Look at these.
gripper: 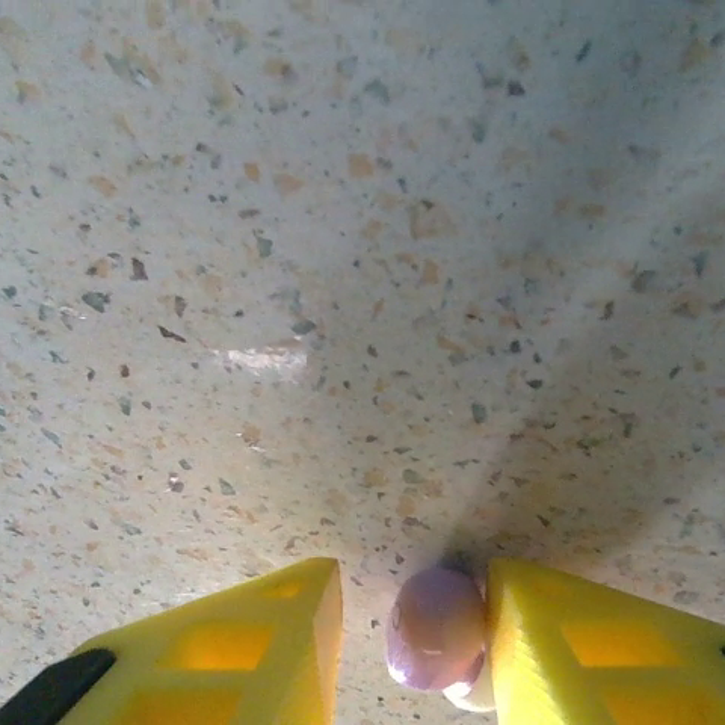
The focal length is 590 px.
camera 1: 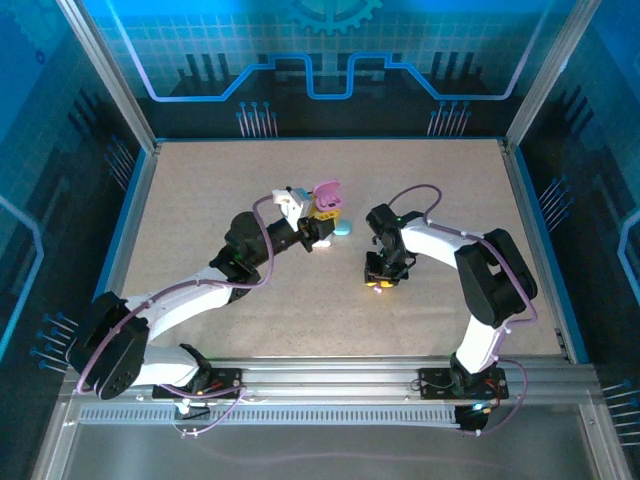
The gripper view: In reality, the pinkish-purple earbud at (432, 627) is 1.6 centimetres wide.
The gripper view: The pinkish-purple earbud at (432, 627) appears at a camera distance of 8.7 centimetres.
